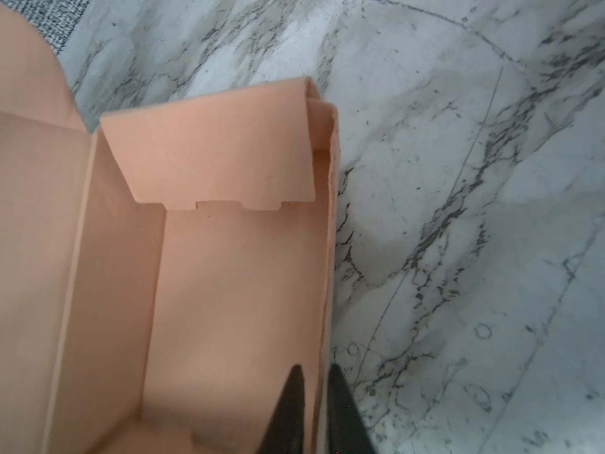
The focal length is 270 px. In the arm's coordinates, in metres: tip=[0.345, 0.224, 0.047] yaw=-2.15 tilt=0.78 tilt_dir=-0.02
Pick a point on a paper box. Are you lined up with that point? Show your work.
Paper box: pixel (142, 240)
Where the gripper would land, going straight down: (347, 356)
Gap right in the picture ≈ -0.100 m
Gap up in the picture ≈ 0.052 m
Picture right, in the arm's axes = (cos(yaw), sin(yaw)) = (cos(-2.15), sin(-2.15)) = (-0.547, -0.837)
Picture up, in the arm's axes = (-sin(yaw), cos(yaw)) = (0.837, -0.547)
Move = gap right × picture right + gap up × picture up = -0.100 × (-0.547, -0.837) + 0.052 × (0.837, -0.547) = (0.098, 0.055) m
Goal = tip + move = (0.345, 0.224) + (0.098, 0.055) = (0.443, 0.279) m
Length of the move = √(0.098² + 0.055²) = 0.112 m
Lined up (within 0.02 m)? 0.112 ≥ 0.02, so no
